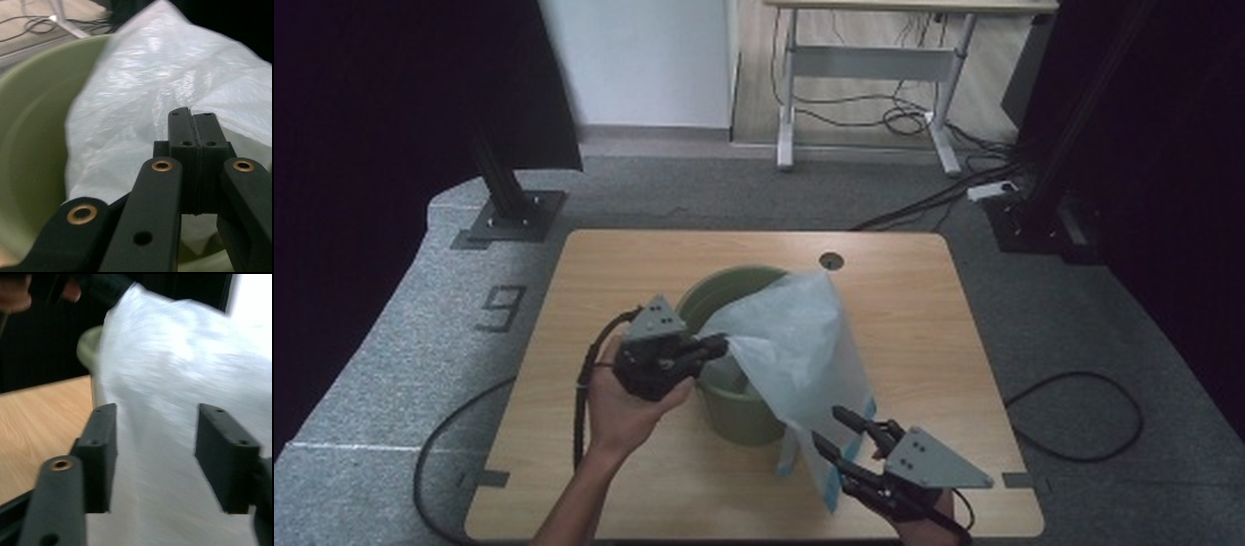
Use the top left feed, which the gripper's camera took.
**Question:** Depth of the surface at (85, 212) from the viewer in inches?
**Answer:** 2.6 inches

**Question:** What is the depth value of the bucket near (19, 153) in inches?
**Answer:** 7.9 inches

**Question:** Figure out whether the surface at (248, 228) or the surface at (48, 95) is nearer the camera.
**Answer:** the surface at (248, 228)

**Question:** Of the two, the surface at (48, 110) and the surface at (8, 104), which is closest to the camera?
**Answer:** the surface at (8, 104)

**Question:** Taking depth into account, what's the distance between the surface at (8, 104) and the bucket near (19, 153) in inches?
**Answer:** 1.5 inches

